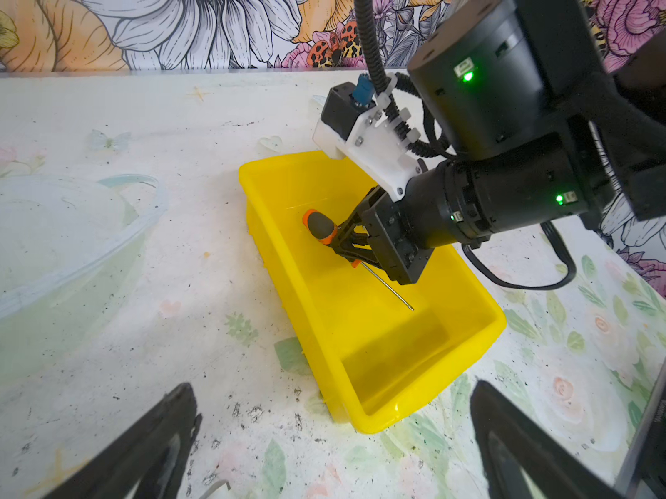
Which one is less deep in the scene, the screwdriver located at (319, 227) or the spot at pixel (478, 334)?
the spot at pixel (478, 334)
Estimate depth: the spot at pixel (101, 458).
around 6.6 centimetres
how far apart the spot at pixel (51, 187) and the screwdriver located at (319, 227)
around 27.4 centimetres
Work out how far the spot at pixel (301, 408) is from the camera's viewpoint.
around 24.8 centimetres
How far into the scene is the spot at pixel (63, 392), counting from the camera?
around 21.1 centimetres
